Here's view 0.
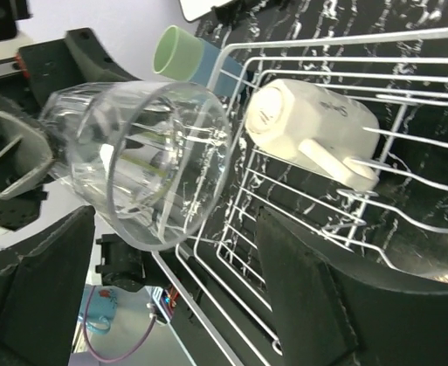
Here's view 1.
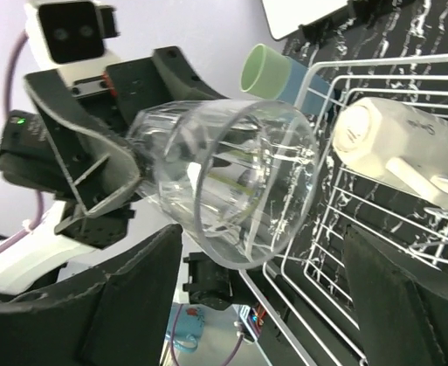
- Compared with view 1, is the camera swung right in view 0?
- Yes
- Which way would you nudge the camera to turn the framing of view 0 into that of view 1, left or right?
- Left
